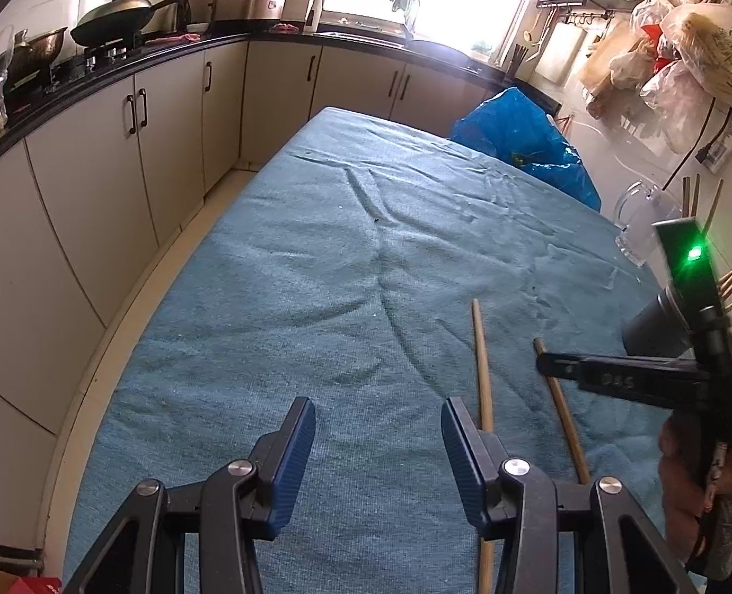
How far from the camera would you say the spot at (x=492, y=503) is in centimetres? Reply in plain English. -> Somewhere near 6 cm.
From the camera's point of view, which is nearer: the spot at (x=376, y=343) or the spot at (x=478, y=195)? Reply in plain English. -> The spot at (x=376, y=343) is in front.
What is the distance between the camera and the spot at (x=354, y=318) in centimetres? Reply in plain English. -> That's 23 cm.
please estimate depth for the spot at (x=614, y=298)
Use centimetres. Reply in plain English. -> Roughly 35 cm.
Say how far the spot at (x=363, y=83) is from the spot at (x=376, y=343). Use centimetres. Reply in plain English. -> Just about 140 cm.
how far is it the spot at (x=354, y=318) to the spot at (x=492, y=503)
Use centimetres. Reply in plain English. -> Close to 17 cm.
